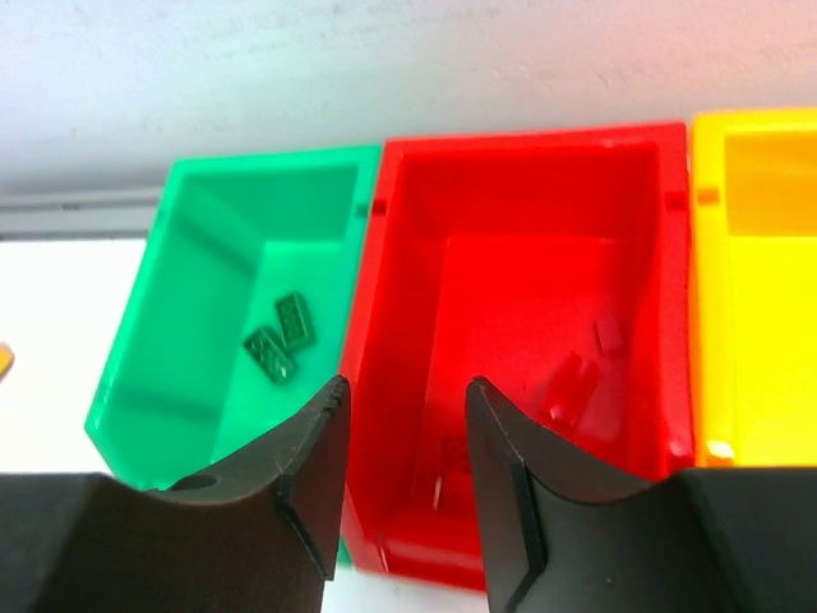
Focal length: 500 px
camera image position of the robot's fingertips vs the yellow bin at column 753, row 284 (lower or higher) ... Lower.
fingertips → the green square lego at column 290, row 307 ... 158 mm.
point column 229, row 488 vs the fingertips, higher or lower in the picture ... Lower.
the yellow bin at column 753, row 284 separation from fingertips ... 178 mm.
